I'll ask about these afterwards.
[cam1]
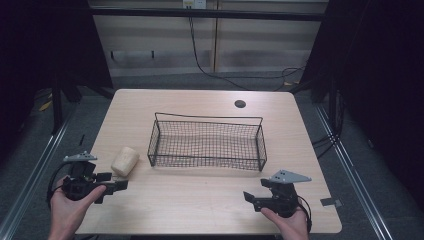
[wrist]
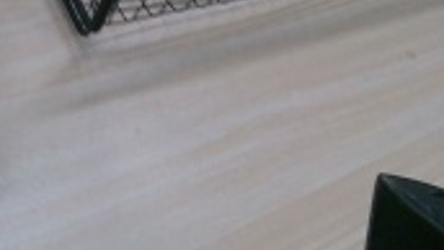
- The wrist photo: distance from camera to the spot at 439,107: 322 mm
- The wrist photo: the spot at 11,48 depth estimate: 215 mm
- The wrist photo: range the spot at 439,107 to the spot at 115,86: 182 mm
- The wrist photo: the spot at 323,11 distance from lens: 312 mm
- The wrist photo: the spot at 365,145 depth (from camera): 283 mm
